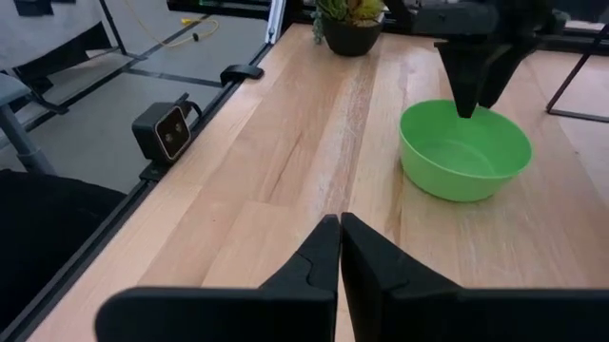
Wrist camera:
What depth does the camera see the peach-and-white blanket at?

I don't see the peach-and-white blanket anywhere in the frame.

The small spiky potted plant or pixel (x=578, y=241), farther from camera?

the small spiky potted plant

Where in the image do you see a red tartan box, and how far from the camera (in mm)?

I don't see any red tartan box in this image.

